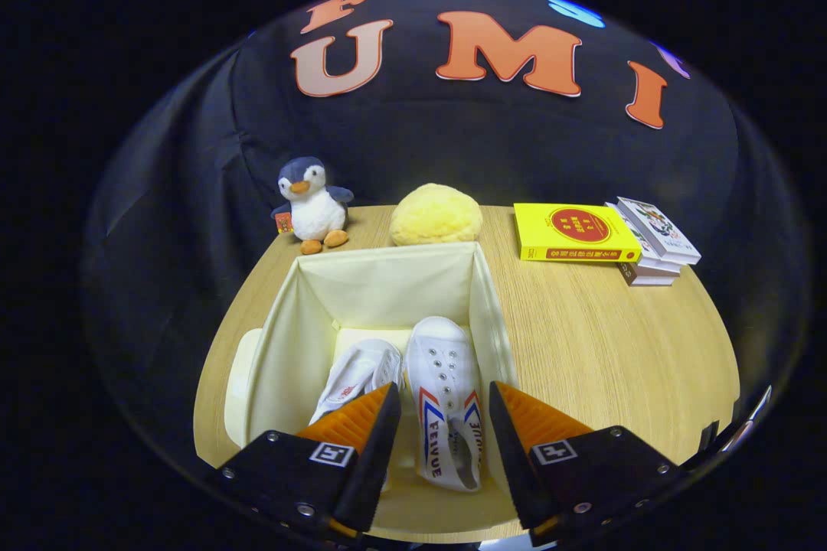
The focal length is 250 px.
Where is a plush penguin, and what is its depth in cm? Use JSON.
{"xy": [312, 203], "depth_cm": 43.0}
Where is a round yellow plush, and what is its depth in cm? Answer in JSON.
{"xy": [436, 215], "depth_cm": 38.8}
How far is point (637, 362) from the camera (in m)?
0.29
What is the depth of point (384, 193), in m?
0.69
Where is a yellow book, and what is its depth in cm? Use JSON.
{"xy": [573, 232], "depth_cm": 44.0}
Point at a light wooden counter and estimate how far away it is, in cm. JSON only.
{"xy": [603, 344], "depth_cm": 32.1}
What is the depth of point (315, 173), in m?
0.39
